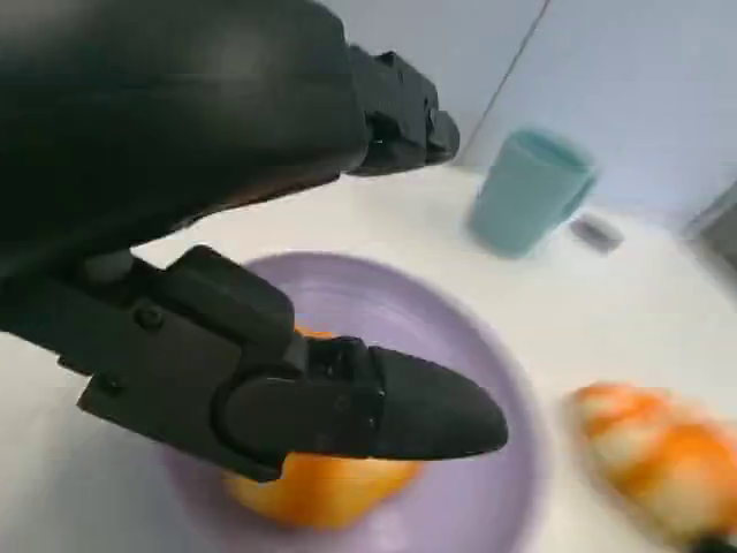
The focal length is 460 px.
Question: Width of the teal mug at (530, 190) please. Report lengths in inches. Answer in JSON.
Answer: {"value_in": 4.2}

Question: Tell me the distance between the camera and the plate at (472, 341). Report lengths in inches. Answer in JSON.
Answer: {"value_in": 11.0}

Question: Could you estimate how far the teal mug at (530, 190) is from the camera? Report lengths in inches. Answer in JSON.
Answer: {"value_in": 14.1}

